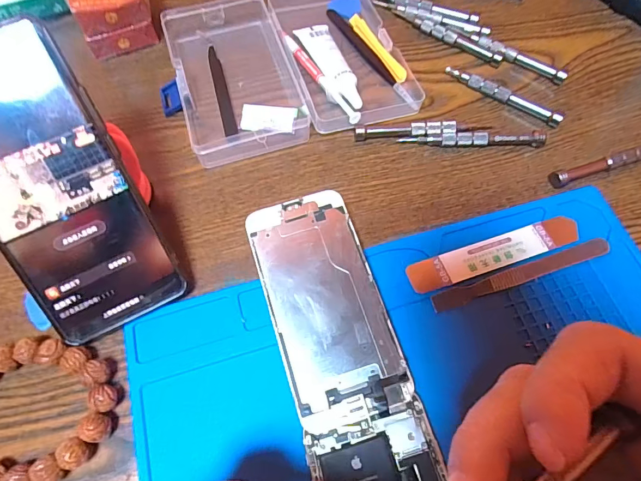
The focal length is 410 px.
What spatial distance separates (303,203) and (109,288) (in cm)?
12.6

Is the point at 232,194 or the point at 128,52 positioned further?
the point at 128,52

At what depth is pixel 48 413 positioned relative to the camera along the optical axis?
0.229 meters

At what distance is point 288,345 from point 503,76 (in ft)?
0.897

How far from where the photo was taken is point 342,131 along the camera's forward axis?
12.07 inches

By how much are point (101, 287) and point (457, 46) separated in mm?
324

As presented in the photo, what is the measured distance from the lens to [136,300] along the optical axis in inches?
9.50

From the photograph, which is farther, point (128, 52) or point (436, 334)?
point (128, 52)

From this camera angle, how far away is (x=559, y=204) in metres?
0.278

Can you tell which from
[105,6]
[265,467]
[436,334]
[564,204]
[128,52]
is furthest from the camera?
[128,52]

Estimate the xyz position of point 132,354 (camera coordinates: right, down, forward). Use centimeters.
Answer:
(-11.0, 6.7, 23.9)

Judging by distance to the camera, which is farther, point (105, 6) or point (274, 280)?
point (105, 6)

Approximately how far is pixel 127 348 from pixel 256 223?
4.15 inches

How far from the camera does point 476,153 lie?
0.981 ft

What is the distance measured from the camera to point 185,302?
25.3cm

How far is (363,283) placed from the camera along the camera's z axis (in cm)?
24.2

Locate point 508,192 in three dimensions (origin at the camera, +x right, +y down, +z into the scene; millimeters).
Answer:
(131, -34, 284)

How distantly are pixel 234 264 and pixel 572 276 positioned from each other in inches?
8.43

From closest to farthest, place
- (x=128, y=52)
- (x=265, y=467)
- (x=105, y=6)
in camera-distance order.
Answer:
(x=265, y=467), (x=105, y=6), (x=128, y=52)

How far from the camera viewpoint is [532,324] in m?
0.243

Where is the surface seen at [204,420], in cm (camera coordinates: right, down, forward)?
(-6.4, 9.9, 22.5)

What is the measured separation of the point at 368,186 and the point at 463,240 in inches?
2.90

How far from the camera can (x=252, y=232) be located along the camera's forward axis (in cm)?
25.6
